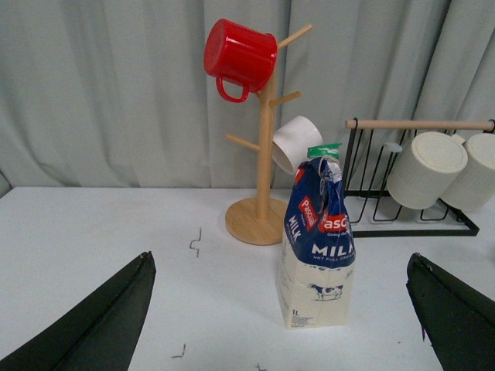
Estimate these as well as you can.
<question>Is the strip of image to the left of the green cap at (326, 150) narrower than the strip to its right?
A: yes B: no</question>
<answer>B</answer>
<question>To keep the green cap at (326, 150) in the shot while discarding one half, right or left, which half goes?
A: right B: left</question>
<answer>B</answer>
